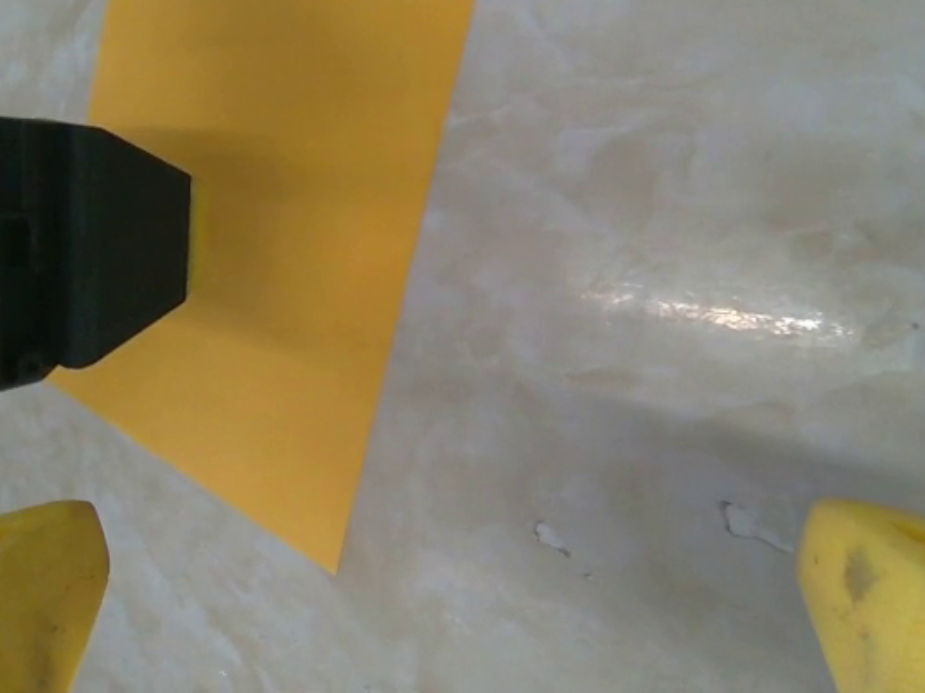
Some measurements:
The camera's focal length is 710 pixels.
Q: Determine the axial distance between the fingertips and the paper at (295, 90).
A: About 7.3 inches.
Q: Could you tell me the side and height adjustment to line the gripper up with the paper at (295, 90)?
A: Left: 2.2 inches and up: 0.8 inches.
